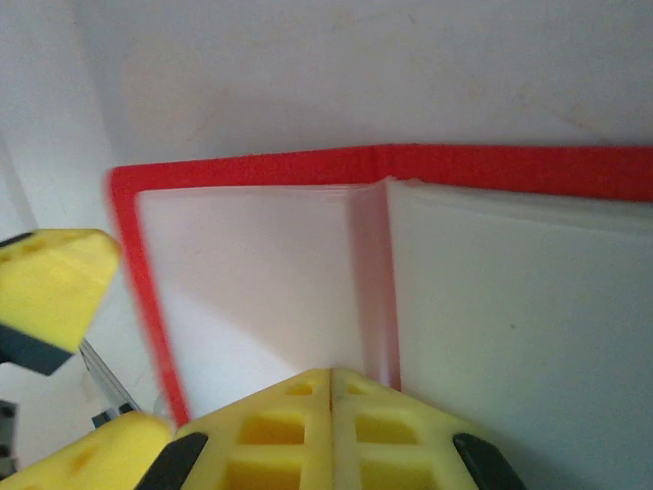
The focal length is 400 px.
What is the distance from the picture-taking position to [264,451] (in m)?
0.060

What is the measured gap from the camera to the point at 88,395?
61.9 centimetres

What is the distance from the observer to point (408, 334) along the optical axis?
8.0 cm

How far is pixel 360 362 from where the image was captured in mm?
87

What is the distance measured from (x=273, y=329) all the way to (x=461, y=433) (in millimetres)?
52

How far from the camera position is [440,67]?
6.3 cm

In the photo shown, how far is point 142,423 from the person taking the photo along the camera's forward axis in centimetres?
9.4

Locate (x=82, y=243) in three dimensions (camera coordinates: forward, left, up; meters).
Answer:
(0.164, 0.100, 0.001)

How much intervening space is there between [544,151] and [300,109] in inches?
2.05

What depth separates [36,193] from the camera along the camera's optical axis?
1.417 feet

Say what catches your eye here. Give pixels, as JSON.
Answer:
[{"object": "clear sleeve", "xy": [256, 296]}]

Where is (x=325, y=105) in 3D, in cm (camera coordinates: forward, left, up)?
(8.3, 0.0, 2.9)

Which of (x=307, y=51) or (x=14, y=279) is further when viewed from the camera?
(x=14, y=279)

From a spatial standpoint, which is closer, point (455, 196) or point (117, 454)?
point (455, 196)

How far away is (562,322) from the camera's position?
57mm

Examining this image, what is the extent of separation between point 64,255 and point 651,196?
0.187m

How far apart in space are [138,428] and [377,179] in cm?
7.9
